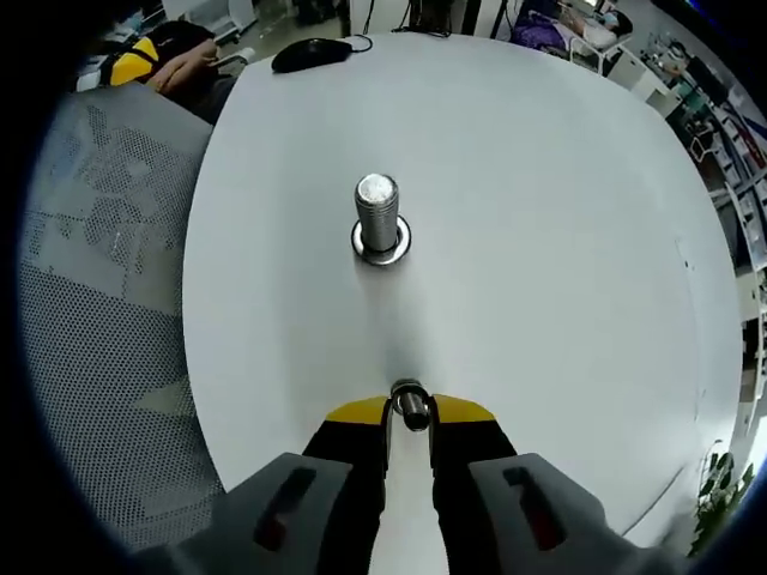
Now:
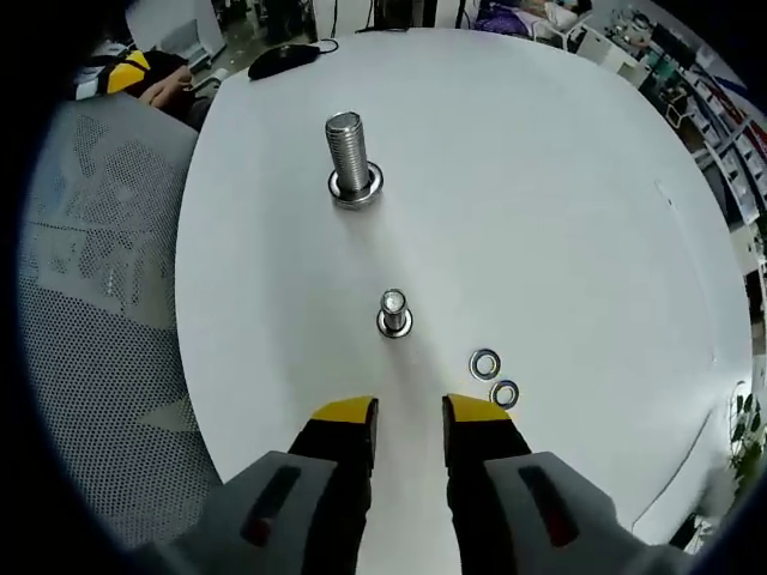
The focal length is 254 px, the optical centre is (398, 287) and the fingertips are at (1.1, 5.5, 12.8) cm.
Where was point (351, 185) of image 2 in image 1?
[377, 246]
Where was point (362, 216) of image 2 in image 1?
[385, 274]
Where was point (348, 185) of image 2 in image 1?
[373, 245]
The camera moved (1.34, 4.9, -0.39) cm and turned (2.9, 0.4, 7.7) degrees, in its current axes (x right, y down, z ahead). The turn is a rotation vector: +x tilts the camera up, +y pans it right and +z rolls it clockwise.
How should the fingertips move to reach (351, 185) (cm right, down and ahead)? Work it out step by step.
In image 1: (377, 246)
Lens distortion: too large to triangulate
Estimated depth ~ 14.6 cm
Right of the camera ~ -2.9 cm
Down from the camera ~ -6.3 cm
From the fingertips = (right, down, depth) - fingertips = (-2.9, -6.3, 14.6) - (1.1, 5.5, 12.8) = (-4.0, -11.8, 1.8) cm
Between the fingers? no
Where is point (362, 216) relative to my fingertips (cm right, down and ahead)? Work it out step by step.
In image 1: (385, 274)
Lens distortion: small
With the camera's turn undone = (385, 274) rotated by (-2.9, -0.4, -7.7) degrees = (382, 289)
Disparity in y = 289 - 216 = 73 px
Pixels from centre = 289 - 287 = 2 px
Depth = (focal length * move down - pixels from centre * move ahead) / disparity = (254 * 4.9 - 2 * (-0.39)) / 73 = (1244.6 - (-0.78)) / 73 = 1245.38 / 73 = 17.1 cm
Right of the camera ~ -2.5 cm
Down from the camera ~ -4.9 cm
From the fingertips = (right, down, depth) - fingertips = (-2.5, -4.9, 17.1) - (1.1, 5.5, 12.8) = (-3.6, -10.4, 4.3) cm
Between the fingers? no
